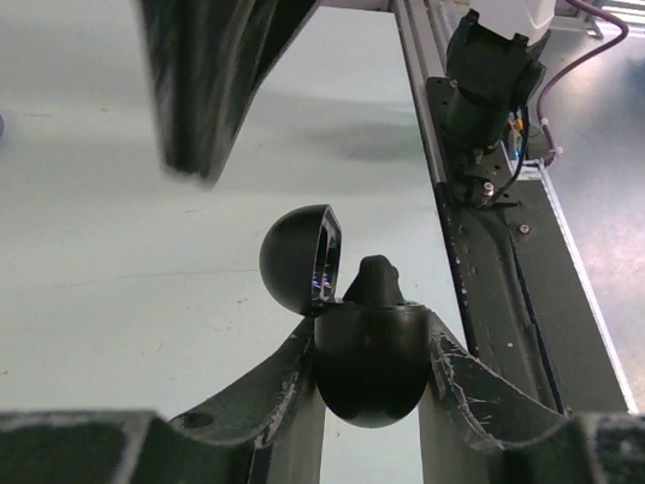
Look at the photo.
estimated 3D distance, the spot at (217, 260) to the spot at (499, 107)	0.305 meters
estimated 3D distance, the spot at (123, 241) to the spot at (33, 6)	0.369 meters
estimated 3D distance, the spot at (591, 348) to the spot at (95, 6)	0.667 meters
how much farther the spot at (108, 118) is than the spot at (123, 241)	0.088 meters
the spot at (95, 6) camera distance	0.659 meters
